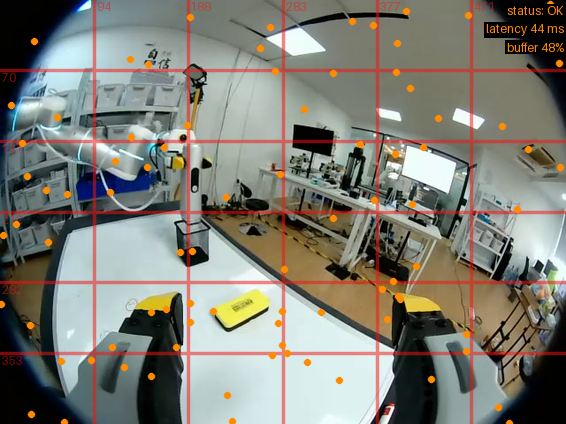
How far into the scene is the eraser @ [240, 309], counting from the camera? Approximately 0.31 metres.
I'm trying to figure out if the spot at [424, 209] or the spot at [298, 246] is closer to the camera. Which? The spot at [424, 209] is closest.
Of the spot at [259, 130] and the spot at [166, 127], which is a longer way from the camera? the spot at [259, 130]
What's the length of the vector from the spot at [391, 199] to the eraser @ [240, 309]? My estimate is 2.72 metres.
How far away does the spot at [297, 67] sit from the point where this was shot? I'd say 2.52 metres.
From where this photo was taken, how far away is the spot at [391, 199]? The spot at [391, 199] sits about 2.45 metres away.
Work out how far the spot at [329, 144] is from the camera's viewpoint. The spot at [329, 144] sits about 2.27 metres away.
